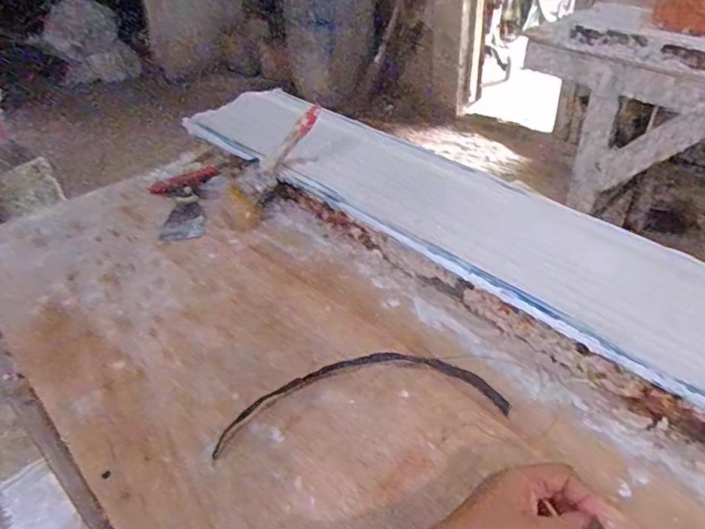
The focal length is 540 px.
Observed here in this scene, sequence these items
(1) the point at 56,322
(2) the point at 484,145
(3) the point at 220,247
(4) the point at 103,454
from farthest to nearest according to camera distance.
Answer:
(2) the point at 484,145 → (3) the point at 220,247 → (1) the point at 56,322 → (4) the point at 103,454

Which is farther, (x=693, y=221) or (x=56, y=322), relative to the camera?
(x=693, y=221)

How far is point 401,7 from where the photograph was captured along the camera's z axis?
2686 millimetres

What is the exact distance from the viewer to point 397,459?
0.466 metres

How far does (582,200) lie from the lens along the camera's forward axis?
4.827 feet

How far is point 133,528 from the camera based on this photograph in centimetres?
43.1

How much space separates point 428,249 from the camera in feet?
2.013

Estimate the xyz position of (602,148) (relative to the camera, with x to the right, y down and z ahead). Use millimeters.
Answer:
(648, -300, 1391)

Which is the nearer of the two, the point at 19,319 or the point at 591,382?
the point at 591,382

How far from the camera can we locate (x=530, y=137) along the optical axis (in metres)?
2.496

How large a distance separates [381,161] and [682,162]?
5.744 feet

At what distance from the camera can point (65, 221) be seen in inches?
30.74

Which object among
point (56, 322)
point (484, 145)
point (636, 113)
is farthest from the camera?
point (484, 145)

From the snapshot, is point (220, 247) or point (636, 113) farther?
point (636, 113)

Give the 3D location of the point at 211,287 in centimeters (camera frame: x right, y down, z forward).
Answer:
(-16.7, 2.7, 64.0)

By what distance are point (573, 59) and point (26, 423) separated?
1.654m

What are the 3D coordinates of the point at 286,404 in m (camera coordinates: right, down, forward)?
(-0.062, 0.132, 0.512)

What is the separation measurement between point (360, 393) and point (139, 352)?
0.775 ft

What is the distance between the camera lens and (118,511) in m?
0.444

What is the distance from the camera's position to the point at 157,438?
0.489 metres

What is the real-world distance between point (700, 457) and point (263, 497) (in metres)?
0.367

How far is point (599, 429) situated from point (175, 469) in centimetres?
37.5

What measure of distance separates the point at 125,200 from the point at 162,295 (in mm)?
244
